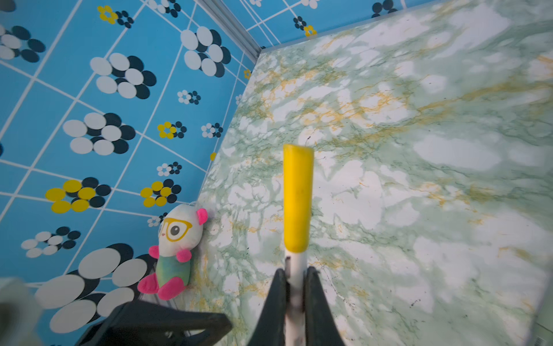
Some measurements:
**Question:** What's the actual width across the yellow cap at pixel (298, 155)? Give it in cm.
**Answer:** I'd estimate 1.0 cm.

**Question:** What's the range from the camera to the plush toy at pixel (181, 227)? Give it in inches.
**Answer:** 17.8 in, roughly.

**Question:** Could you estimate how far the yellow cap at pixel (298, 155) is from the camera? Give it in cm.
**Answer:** That's 6.6 cm.

